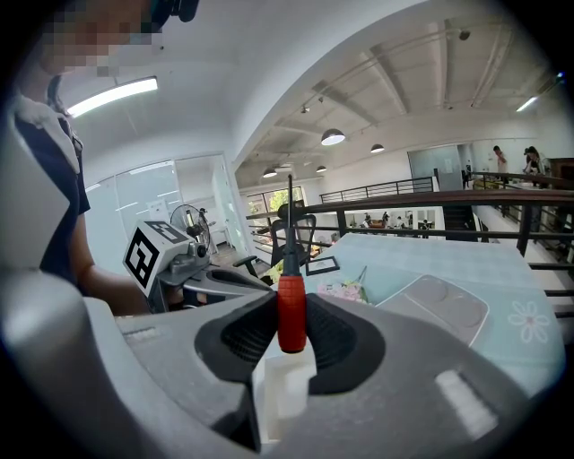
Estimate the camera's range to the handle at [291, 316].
In this image, the depth of the handle at [291, 316] is roughly 10cm.
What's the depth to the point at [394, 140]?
The camera's distance to the point at [394, 140] comes out to 411cm.
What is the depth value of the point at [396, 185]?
The picture puts the point at [396, 185] at a depth of 459cm.
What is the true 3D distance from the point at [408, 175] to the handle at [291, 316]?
The estimated distance from the handle at [291, 316] to the point at [408, 175] is 668cm.
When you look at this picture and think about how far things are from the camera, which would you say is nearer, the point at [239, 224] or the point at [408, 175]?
Of the point at [239, 224] and the point at [408, 175], nearest the camera position is the point at [239, 224].
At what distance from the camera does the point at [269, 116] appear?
The point at [269, 116] appears at a camera distance of 143cm.
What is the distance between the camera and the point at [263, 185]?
In this image, the depth of the point at [263, 185] is roughly 534cm.
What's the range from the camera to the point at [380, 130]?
Looking through the camera, the point at [380, 130] is about 427cm away.
